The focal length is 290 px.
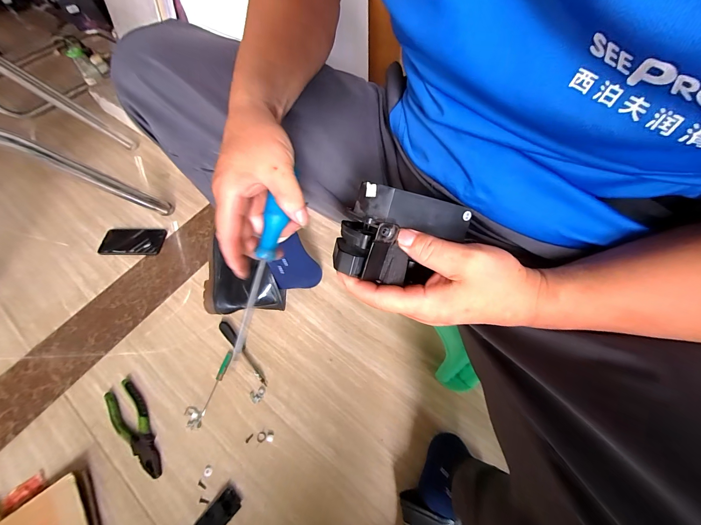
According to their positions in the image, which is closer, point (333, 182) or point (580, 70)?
point (580, 70)

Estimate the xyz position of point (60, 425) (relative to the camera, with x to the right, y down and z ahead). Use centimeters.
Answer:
(-56.2, 31.6, 57.1)

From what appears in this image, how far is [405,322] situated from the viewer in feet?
2.096

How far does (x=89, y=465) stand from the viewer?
21.13 inches

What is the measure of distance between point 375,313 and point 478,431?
28.9 cm

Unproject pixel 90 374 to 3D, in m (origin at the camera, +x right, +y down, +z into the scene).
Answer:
(-0.547, 0.236, 0.621)

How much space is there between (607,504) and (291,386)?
0.510m

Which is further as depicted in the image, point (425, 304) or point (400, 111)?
point (400, 111)

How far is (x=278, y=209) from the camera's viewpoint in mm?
286

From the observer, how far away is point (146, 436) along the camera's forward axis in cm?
54.5

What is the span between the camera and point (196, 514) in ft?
1.621

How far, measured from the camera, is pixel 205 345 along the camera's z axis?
64.7cm

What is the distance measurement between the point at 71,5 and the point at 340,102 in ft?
7.443

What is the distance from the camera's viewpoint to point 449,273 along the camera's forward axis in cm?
21.7

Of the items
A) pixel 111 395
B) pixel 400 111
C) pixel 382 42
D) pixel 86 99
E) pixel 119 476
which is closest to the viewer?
pixel 400 111

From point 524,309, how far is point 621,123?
12.4 centimetres

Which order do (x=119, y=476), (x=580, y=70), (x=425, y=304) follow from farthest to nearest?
(x=119, y=476) → (x=425, y=304) → (x=580, y=70)

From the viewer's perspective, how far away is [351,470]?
1.702 ft

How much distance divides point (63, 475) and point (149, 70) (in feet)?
2.266

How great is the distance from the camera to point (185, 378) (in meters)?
0.608

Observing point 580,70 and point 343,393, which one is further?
point 343,393

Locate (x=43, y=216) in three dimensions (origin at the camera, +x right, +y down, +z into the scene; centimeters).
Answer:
(-93.7, -14.2, 89.8)

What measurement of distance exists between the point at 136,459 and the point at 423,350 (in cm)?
56.8
